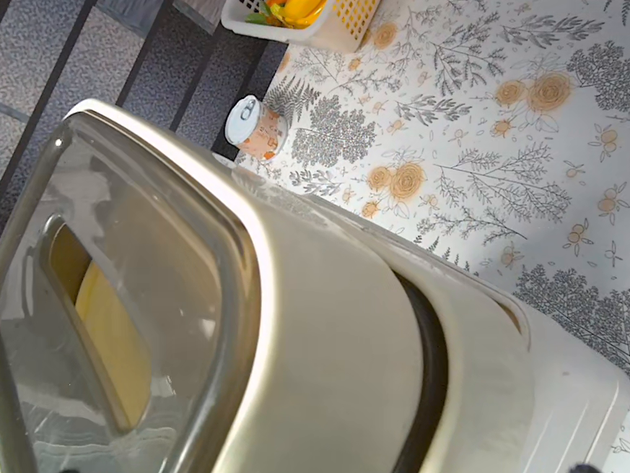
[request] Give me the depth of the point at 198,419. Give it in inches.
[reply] From where the picture was taken, the point at 198,419 is about 4.2 inches away.
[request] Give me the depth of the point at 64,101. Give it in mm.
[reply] The distance between the lens and the point at 64,101 is 673 millimeters.
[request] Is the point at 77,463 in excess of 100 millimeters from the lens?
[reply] Yes.
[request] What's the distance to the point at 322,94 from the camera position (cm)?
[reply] Relative to the camera, the point at 322,94 sits at a depth of 70.9 centimeters.
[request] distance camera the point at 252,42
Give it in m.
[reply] The camera is separated from the point at 252,42 by 0.824 meters.
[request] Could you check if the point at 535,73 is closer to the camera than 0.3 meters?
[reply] No.
